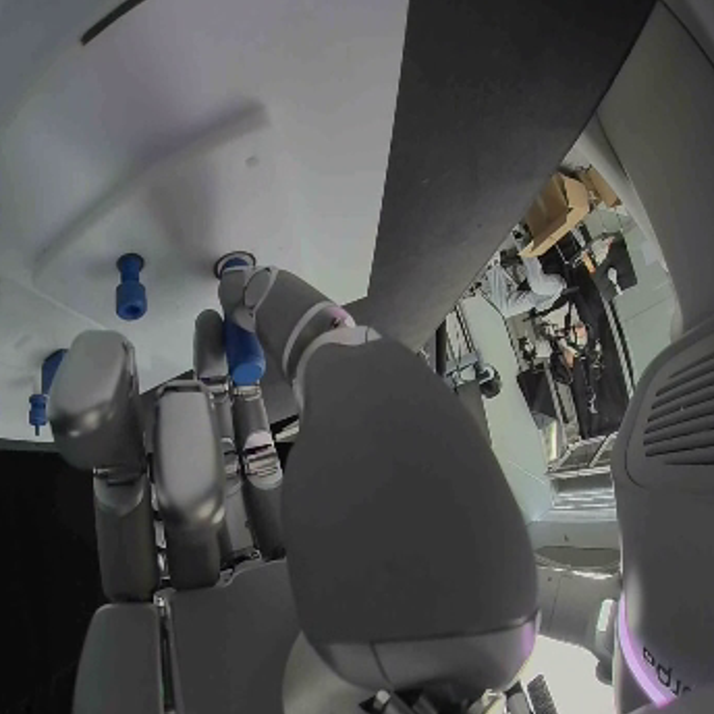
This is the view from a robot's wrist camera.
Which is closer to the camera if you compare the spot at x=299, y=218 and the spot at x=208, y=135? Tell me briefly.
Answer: The closer one is the spot at x=208, y=135.
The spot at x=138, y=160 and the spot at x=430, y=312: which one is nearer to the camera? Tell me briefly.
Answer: The spot at x=138, y=160.
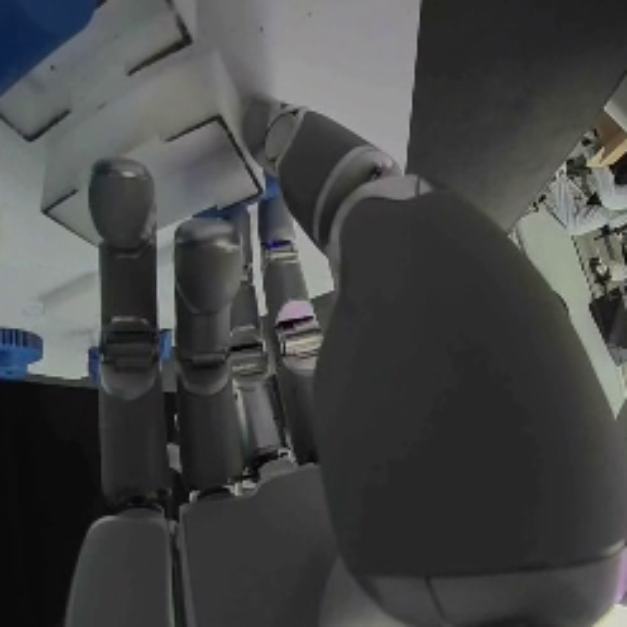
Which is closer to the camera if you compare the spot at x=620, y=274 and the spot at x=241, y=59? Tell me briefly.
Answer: The closer one is the spot at x=241, y=59.
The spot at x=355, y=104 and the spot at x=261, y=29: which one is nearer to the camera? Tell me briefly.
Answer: The spot at x=261, y=29.
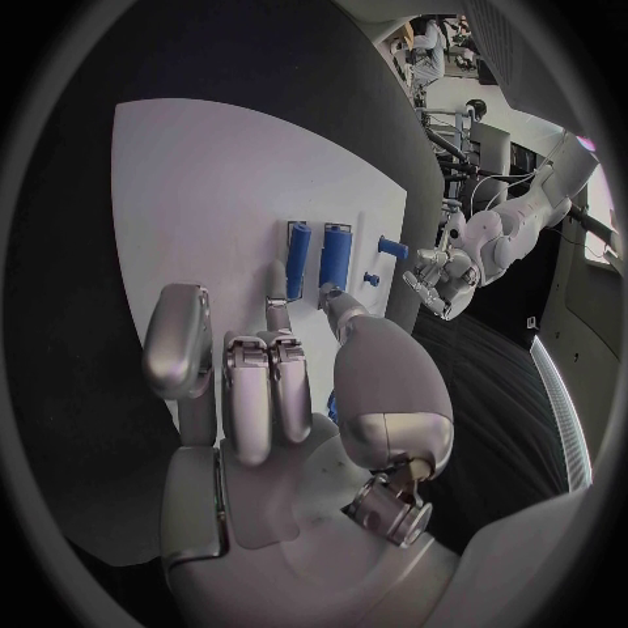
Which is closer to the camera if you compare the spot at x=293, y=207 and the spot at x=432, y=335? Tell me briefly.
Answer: The closer one is the spot at x=293, y=207.
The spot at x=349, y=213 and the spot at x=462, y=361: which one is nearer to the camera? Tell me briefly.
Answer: The spot at x=349, y=213.
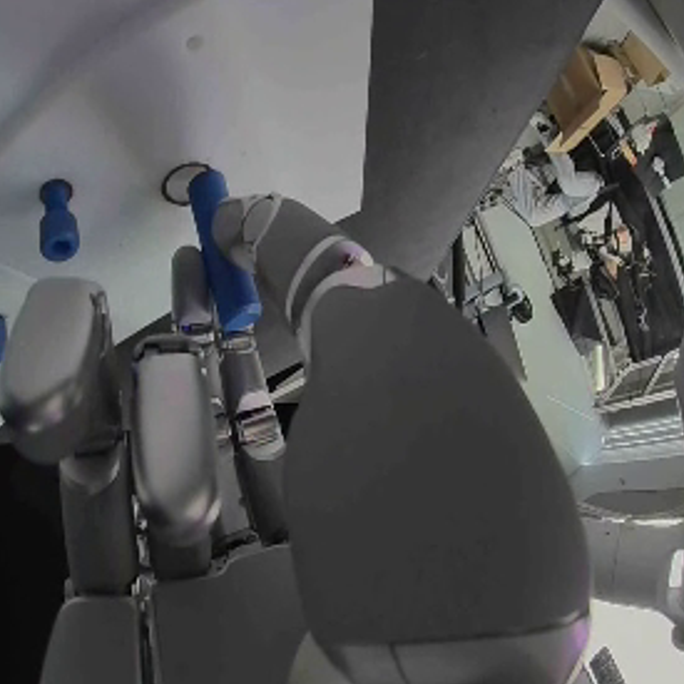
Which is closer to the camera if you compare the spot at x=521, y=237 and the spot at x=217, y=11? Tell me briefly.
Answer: The closer one is the spot at x=217, y=11.
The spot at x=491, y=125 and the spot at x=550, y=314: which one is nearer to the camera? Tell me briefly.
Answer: The spot at x=491, y=125.
